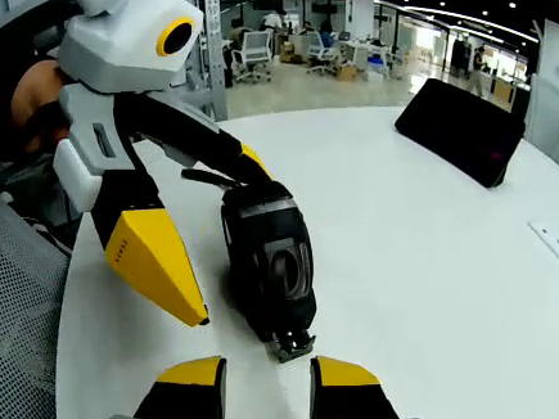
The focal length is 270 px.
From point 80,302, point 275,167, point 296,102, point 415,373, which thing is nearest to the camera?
point 415,373

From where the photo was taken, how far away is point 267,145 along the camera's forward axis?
425 millimetres

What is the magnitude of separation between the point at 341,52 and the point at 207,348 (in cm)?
490.9

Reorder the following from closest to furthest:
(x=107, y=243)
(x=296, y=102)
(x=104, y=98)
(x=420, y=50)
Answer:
(x=107, y=243), (x=104, y=98), (x=296, y=102), (x=420, y=50)

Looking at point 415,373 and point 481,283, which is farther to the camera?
point 481,283

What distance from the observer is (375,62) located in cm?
406.7

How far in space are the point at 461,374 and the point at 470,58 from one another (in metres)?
6.23

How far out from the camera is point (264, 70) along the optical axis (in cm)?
400.0

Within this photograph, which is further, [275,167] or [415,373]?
[275,167]

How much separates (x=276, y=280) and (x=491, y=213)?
314mm

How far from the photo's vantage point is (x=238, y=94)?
11.062 ft

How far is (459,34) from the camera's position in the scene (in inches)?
155.38

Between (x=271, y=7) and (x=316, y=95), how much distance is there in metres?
3.03

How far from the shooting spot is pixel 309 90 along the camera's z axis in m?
3.43

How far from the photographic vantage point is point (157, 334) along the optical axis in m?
0.18

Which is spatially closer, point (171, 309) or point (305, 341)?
point (171, 309)

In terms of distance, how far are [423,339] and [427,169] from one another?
276 mm

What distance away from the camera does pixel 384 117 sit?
1.780ft

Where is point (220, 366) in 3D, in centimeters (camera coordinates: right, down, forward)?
(-2.2, 5.9, 8.8)

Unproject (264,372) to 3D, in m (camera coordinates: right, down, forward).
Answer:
(-0.009, 0.109, 0.159)

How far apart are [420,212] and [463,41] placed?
246.15 inches

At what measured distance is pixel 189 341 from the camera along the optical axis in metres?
0.17

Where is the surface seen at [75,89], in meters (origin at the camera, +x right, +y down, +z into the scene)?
(-0.105, -0.065, 0.102)
